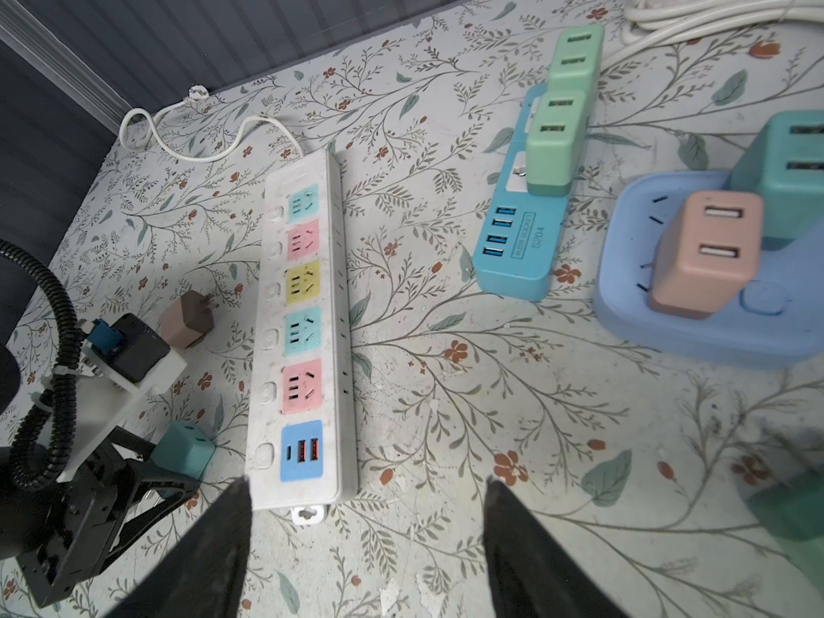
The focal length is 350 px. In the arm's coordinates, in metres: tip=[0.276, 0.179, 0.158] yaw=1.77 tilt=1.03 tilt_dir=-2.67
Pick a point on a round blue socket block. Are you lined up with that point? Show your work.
Round blue socket block: pixel (747, 333)
Where the gripper would land if it went straight down: (460, 500)
Offset right in the image ≈ 0.150 m
Offset up in the image ≈ 0.064 m
Image right, in the arm's axes = (cos(yaw), sin(yaw)) = (cos(1.77), sin(1.77)) = (-0.198, 0.980)
Image up, in the arm's axes = (-sin(yaw), cos(yaw)) = (-0.980, -0.198)
Move = offset right × image right + offset up × image up = 0.150 × (-0.198, 0.980) + 0.064 × (-0.980, -0.198) = (-0.092, 0.134) m
Target = tip + move = (0.276, 0.179) + (-0.092, 0.134) = (0.184, 0.313) m
Distance to move = √((-0.092)² + 0.134²) = 0.163 m
Lined up (within 0.02 m)? 0.163 ≥ 0.02, so no
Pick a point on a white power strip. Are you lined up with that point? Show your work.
White power strip: pixel (301, 453)
Where the gripper would land if it went straight down: (460, 500)
Offset right in the image ≈ -0.099 m
Offset up in the image ≈ 0.026 m
Image right, in the arm's axes = (cos(yaw), sin(yaw)) = (cos(1.77), sin(1.77)) = (-0.198, 0.980)
Image up, in the arm's axes = (-sin(yaw), cos(yaw)) = (-0.980, -0.198)
Move = offset right × image right + offset up × image up = -0.099 × (-0.198, 0.980) + 0.026 × (-0.980, -0.198) = (-0.006, -0.102) m
Target = tip + move = (0.276, 0.179) + (-0.006, -0.102) = (0.270, 0.077) m
Distance to move = √((-0.006)² + (-0.102)²) = 0.102 m
Lined up (within 0.02 m)? 0.102 ≥ 0.02, so no
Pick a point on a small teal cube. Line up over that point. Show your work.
Small teal cube: pixel (184, 449)
Where the gripper would land if it went straight down: (460, 500)
Offset right in the image ≈ -0.219 m
Offset up in the image ≈ 0.036 m
Image right, in the arm's axes = (cos(yaw), sin(yaw)) = (cos(1.77), sin(1.77)) = (-0.198, 0.980)
Image up, in the arm's axes = (-sin(yaw), cos(yaw)) = (-0.980, -0.198)
Move = offset right × image right + offset up × image up = -0.219 × (-0.198, 0.980) + 0.036 × (-0.980, -0.198) = (0.008, -0.222) m
Target = tip + move = (0.276, 0.179) + (0.008, -0.222) = (0.284, -0.043) m
Distance to move = √(0.008² + (-0.222)²) = 0.222 m
Already lined up (within 0.02 m)? 0.222 ≥ 0.02, so no
